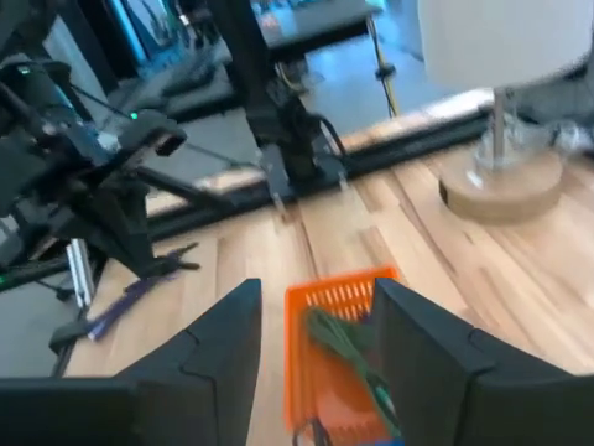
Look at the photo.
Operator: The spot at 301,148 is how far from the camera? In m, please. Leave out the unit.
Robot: 0.620
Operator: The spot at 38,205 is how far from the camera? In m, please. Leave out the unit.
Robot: 0.305
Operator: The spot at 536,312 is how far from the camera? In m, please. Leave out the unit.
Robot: 0.383
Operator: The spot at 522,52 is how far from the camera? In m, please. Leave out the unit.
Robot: 0.374
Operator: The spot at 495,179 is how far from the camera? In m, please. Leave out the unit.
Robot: 0.507
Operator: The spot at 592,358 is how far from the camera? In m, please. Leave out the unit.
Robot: 0.336
